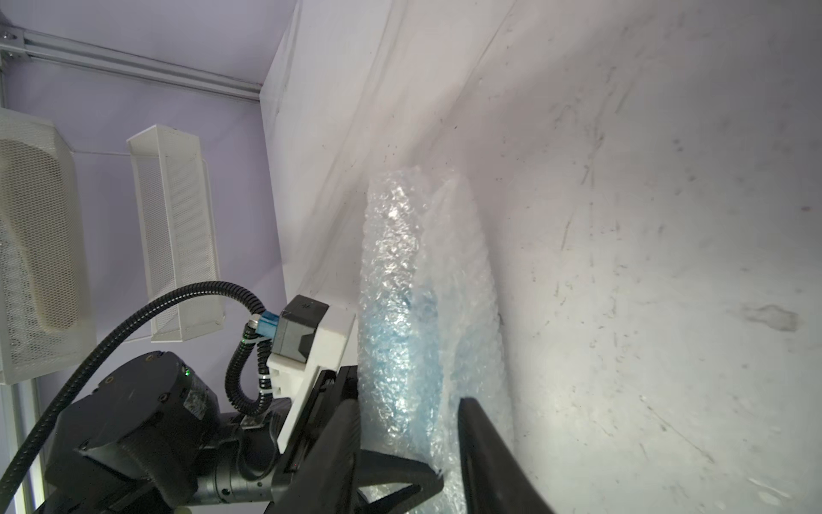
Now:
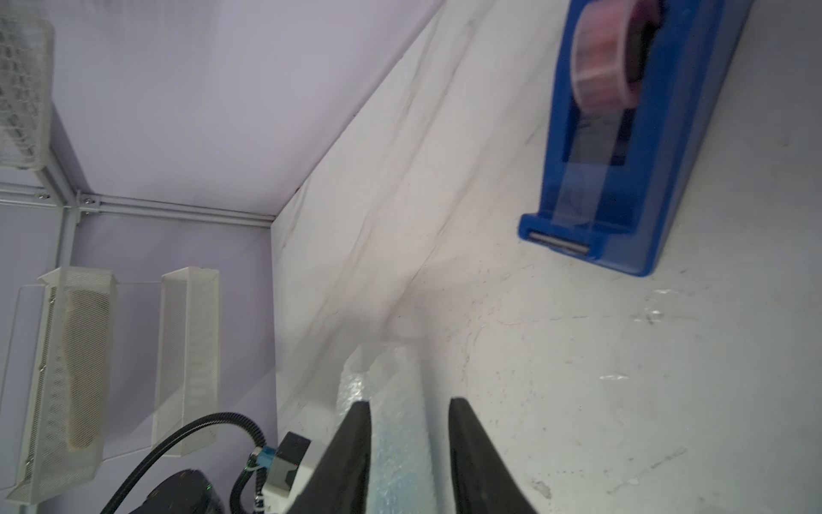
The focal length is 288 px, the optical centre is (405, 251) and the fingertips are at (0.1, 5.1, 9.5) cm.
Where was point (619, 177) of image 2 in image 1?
out of view
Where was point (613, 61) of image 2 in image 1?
out of view
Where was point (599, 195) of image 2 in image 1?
out of view
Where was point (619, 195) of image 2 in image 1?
out of view
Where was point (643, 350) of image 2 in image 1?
out of view
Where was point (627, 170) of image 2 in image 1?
out of view
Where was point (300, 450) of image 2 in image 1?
[316, 313]
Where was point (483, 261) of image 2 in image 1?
out of view
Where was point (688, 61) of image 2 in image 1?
out of view
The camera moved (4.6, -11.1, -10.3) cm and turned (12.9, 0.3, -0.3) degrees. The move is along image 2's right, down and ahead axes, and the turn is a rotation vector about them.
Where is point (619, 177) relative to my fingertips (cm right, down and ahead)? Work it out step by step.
Same point in image 1: out of view, so can't triangulate
Depth by eye ≈ 14.0 cm
Right of the camera ≈ 10.4 cm
Down from the camera ≈ -3.3 cm
Offset = (right, down, depth) − fingertips = (10.4, -3.3, 14.0) − (0.1, 5.1, 9.5) = (10.3, -8.4, 4.5) cm
If I closed now, would that point be between the fingertips? no
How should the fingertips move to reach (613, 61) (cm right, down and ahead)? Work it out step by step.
Same point in image 1: out of view, so can't triangulate
Depth by eye ≈ 12.2 cm
Right of the camera ≈ 8.8 cm
Down from the camera ≈ -7.5 cm
Offset = (right, down, depth) − fingertips = (8.8, -7.5, 12.2) − (0.1, 5.1, 9.5) = (8.7, -12.6, 2.7) cm
If I closed now, would that point be between the fingertips? no
